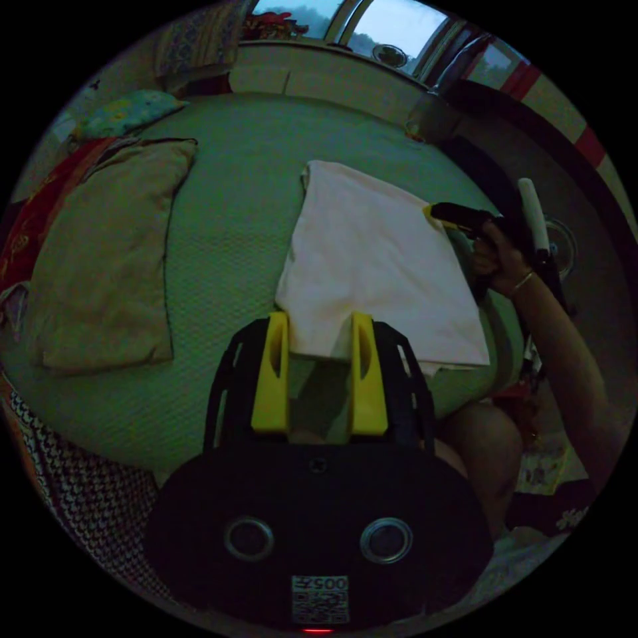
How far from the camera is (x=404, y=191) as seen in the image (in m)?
0.341

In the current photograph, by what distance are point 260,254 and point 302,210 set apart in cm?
9.3

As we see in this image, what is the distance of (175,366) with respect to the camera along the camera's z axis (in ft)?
0.577

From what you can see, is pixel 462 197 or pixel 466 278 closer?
pixel 466 278

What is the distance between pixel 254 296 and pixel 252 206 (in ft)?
0.503

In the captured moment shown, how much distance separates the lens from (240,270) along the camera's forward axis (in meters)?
0.221

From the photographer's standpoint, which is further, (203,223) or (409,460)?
(203,223)

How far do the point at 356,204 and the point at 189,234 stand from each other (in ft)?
0.905

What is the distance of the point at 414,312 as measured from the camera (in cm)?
24.8

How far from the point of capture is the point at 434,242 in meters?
0.312

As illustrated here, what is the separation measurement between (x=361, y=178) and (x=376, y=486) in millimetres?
449

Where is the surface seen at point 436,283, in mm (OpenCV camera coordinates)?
(192, -71, 276)

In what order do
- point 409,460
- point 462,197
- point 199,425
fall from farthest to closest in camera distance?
point 462,197
point 199,425
point 409,460

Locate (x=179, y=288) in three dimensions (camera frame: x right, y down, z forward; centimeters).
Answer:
(-18.2, -4.7, 19.3)

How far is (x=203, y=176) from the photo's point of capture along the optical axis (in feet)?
0.773

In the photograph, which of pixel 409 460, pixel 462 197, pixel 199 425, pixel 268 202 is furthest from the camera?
pixel 462 197

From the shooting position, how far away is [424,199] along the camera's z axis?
390 millimetres

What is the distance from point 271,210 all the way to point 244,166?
0.150 meters

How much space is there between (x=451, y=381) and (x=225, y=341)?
33.6 cm

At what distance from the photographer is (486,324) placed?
301mm

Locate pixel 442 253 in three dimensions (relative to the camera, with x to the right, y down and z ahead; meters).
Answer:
(0.239, -0.142, 0.309)

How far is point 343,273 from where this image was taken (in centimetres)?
23.2
